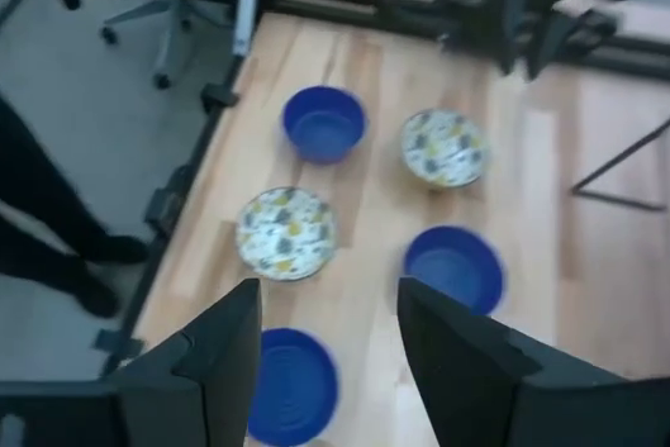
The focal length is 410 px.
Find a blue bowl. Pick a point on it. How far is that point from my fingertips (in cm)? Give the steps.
Where the fingertips would meet: at (330, 292), depth ≈ 10.9 cm
Blue bowl: at (323, 115), depth ≈ 61.4 cm
Forward = object depth − fingertip depth = 61.4 − 10.9 = 50.5 cm
Right of the fingertips ≈ 3.9 cm
Down from the fingertips ≈ -17.6 cm
Distance = √(forward² + right² + down²) = √(50.5² + 3.9² + (-17.6)²) = 53.6 cm
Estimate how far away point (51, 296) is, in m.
1.37
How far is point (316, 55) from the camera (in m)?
0.67
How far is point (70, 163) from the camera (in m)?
1.55
